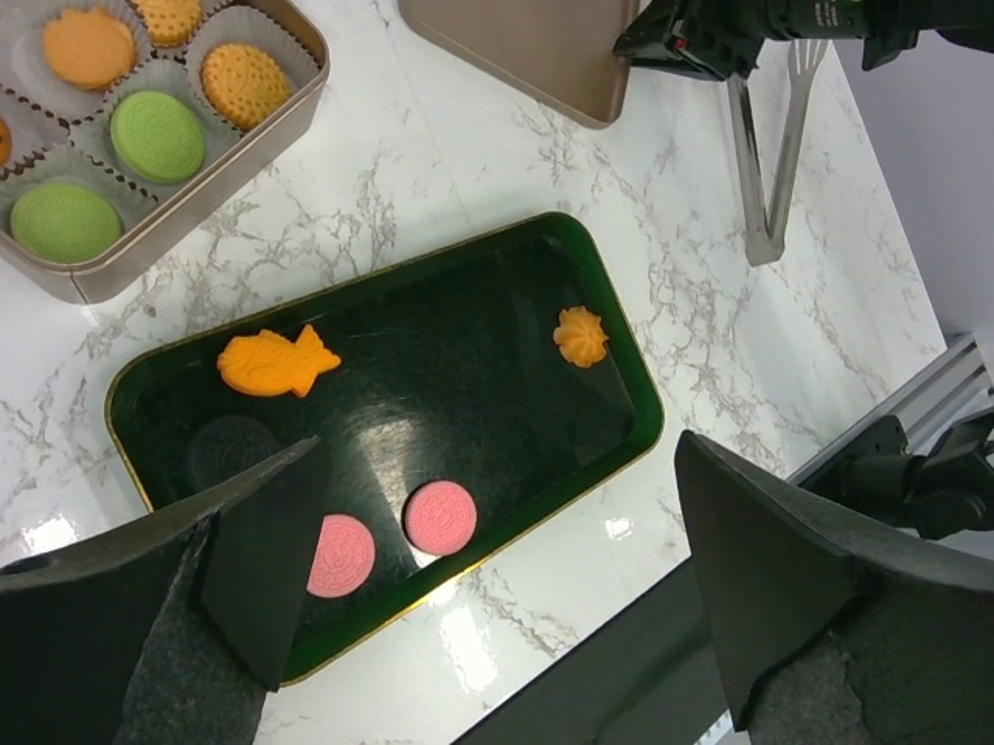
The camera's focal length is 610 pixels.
**If the gripper wants to steer clear of the round orange cookie near (x=87, y=45), which way should it move laterally?**
Right

**State which side of the image the yellow-orange cookie near (x=246, y=86) should be moved toward to align with the gripper.**
Right

**Straight-line check: does the green cookie near (x=157, y=135) lie within 59 centimeters of the fingertips? Return a boolean.**
True

